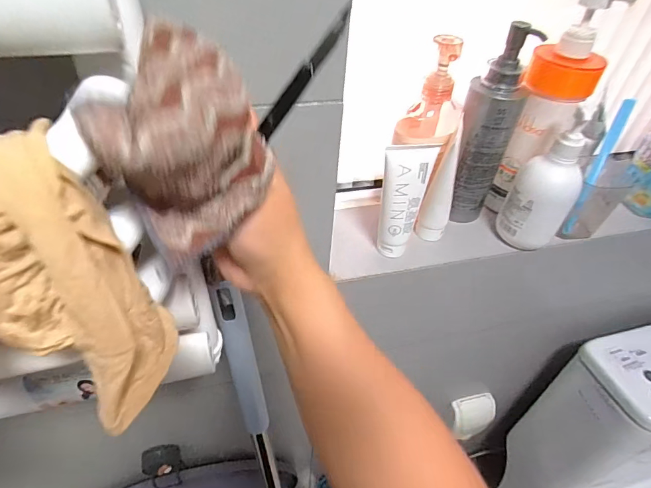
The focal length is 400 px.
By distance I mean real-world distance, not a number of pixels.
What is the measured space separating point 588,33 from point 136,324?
0.515 meters

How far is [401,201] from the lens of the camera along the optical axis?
1.463 ft

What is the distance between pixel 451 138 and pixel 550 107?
0.392 feet

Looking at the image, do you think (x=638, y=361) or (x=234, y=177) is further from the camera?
(x=638, y=361)

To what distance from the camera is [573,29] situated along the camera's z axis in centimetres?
43.4

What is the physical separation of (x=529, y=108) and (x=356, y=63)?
0.216 meters

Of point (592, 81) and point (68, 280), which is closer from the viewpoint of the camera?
point (68, 280)

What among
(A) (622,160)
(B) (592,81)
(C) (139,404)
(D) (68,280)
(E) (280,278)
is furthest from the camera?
(A) (622,160)

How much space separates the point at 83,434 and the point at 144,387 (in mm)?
751

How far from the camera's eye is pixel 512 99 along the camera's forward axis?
1.452 feet

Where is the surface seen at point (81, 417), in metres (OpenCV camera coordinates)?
(-0.455, 0.323, 0.746)

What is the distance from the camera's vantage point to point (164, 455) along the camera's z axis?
0.626 m

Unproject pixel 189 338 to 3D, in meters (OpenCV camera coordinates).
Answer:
(-0.101, 0.070, 0.299)

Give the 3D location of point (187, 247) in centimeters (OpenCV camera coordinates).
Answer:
(-6.5, 0.2, 19.0)

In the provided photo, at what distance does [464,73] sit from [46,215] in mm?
461

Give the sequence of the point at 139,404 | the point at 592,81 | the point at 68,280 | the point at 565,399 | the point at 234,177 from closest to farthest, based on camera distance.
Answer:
the point at 68,280 → the point at 139,404 → the point at 234,177 → the point at 592,81 → the point at 565,399

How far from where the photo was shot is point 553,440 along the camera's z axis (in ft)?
2.592

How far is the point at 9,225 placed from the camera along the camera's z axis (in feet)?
0.403

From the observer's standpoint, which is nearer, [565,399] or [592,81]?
[592,81]

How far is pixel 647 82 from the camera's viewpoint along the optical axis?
59.1 centimetres

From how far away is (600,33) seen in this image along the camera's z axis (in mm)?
510

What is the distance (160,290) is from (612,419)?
0.738 metres

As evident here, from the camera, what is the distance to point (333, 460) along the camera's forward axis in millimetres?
237
